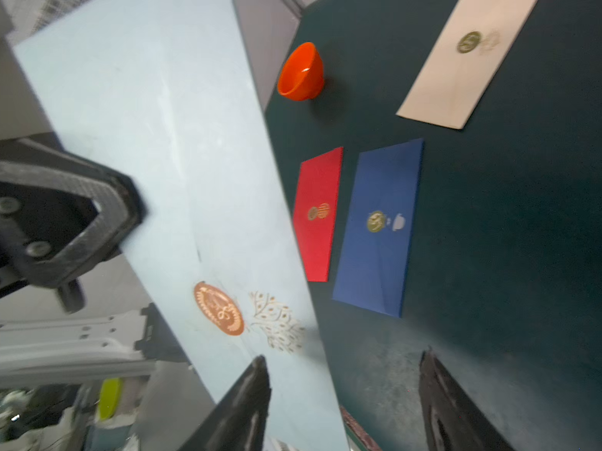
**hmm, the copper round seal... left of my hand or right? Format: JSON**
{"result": "left"}

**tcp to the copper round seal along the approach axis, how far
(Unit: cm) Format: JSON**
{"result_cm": 3.6}

